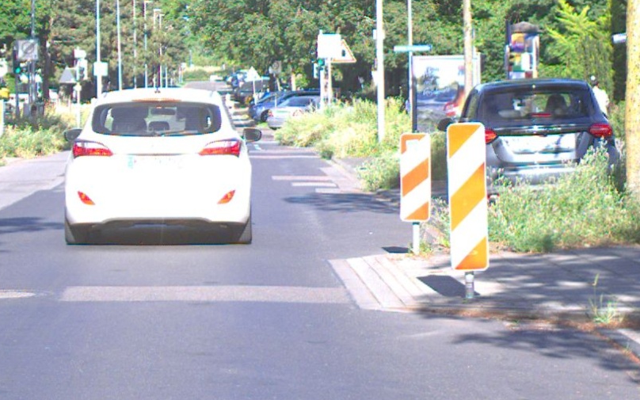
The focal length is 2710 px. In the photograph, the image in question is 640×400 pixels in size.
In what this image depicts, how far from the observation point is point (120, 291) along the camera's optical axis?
19.6m

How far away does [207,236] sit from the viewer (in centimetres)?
2657

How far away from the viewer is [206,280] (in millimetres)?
20385

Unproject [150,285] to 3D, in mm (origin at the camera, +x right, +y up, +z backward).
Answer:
(-1251, -632, -20118)

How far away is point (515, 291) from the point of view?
19.0 m

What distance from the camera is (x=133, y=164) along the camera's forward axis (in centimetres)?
2484

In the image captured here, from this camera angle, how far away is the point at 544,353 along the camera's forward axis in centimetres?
1551

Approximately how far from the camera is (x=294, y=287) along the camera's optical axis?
20047 mm

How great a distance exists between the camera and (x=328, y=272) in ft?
71.1

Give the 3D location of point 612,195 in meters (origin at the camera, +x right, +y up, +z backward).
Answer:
(2.78, 0.04, -25.88)

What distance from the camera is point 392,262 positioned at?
75.5 ft
